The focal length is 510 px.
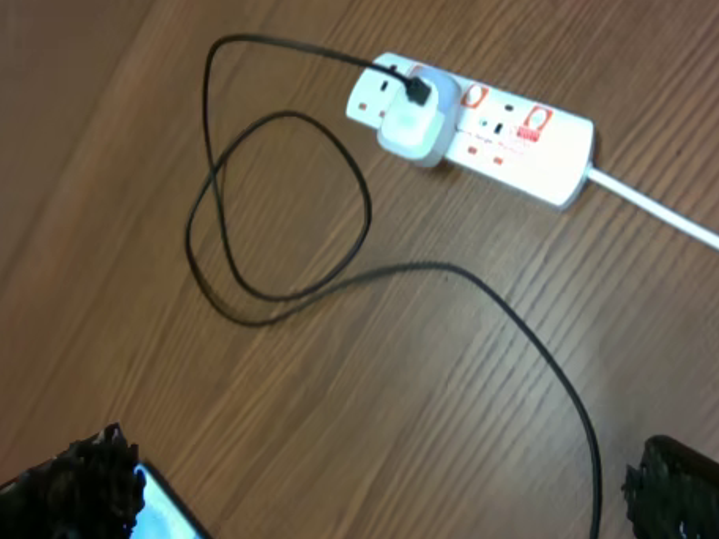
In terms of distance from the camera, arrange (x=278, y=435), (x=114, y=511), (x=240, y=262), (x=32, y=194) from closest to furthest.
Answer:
(x=114, y=511), (x=278, y=435), (x=240, y=262), (x=32, y=194)

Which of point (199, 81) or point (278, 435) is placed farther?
point (199, 81)

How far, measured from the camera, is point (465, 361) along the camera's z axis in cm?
39.7

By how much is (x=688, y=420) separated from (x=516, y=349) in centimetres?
12.1

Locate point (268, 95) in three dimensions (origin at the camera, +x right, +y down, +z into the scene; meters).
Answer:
(-0.090, -0.175, 0.519)

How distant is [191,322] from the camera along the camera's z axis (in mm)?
534

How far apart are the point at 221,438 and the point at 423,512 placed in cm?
21.0

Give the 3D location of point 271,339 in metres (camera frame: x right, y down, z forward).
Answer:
(-0.081, 0.066, 0.486)

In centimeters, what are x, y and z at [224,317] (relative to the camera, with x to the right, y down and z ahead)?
(-13.0, 4.7, 50.9)

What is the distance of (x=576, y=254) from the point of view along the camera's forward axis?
36.6cm

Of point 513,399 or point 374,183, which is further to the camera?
point 374,183

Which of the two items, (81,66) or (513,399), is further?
(81,66)

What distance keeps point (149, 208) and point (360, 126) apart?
0.877ft

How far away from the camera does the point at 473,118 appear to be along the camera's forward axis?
1.272 ft

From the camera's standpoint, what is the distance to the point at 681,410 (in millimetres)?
324

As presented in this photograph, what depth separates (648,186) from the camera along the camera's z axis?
1.140 ft

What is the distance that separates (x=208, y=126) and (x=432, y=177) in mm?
264

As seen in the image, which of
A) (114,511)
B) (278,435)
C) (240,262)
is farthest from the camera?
(240,262)

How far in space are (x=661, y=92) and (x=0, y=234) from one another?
73.8cm

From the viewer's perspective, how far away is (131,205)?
59.5 cm

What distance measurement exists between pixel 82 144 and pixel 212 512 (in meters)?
0.460

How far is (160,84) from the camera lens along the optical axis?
0.596 meters

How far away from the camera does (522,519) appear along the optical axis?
36.4 centimetres
